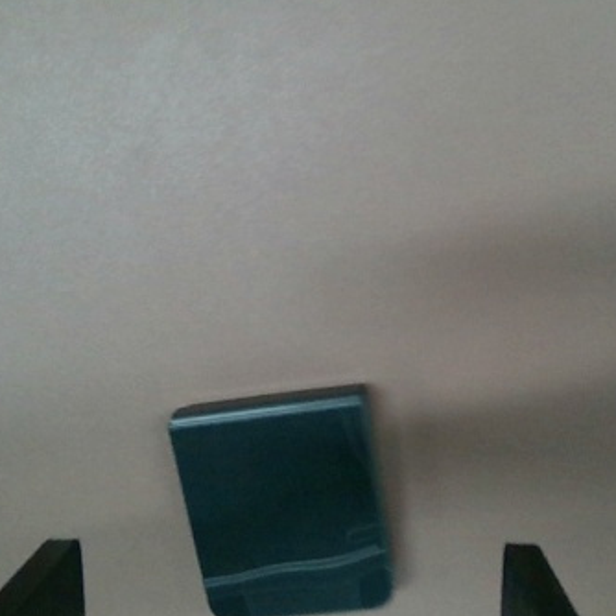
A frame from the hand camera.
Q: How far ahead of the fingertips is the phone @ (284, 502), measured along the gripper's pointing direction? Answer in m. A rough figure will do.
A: 0.09 m along the approach axis.
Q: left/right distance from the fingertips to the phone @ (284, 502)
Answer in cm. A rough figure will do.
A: Maybe 1 cm left.
